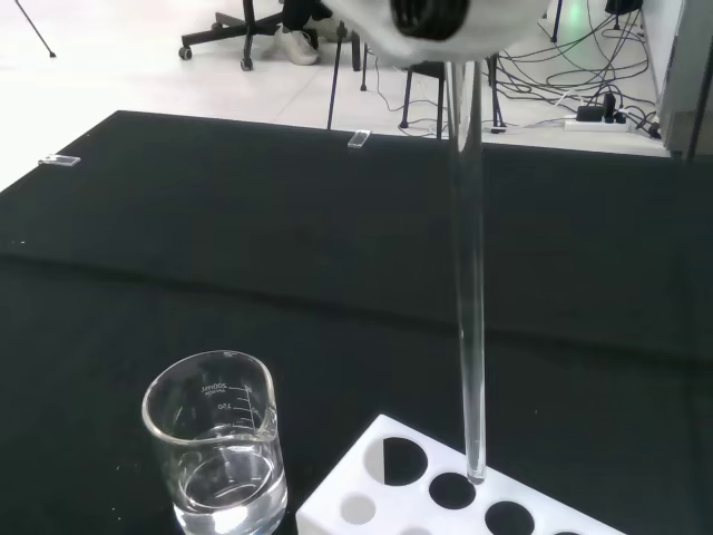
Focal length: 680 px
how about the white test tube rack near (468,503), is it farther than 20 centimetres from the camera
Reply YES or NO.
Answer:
YES.
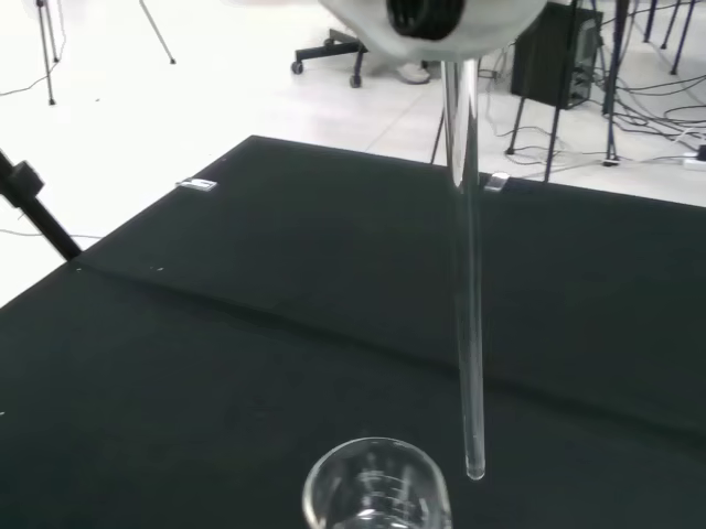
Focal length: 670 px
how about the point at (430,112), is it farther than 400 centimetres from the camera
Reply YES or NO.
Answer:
NO.
